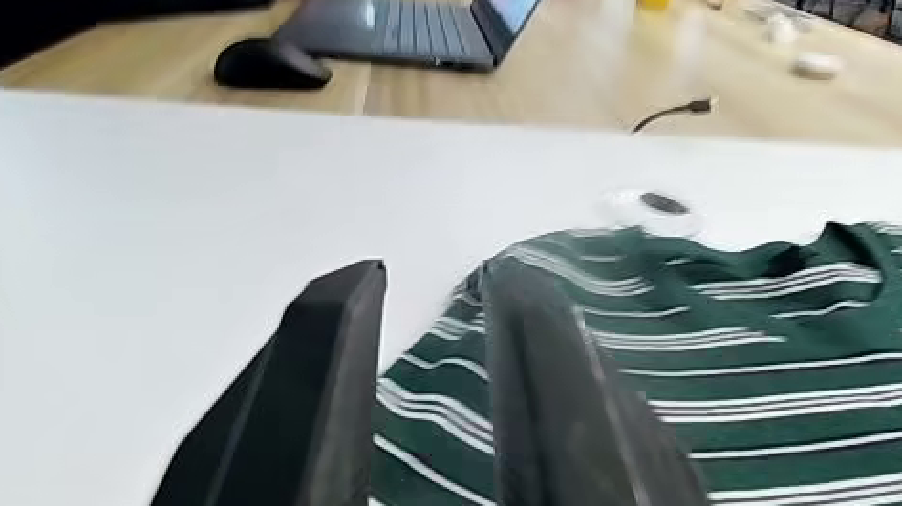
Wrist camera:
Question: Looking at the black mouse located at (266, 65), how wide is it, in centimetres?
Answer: 3.8cm

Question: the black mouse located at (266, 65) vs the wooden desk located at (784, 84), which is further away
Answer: the wooden desk

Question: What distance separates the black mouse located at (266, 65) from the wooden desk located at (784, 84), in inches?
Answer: 20.5in

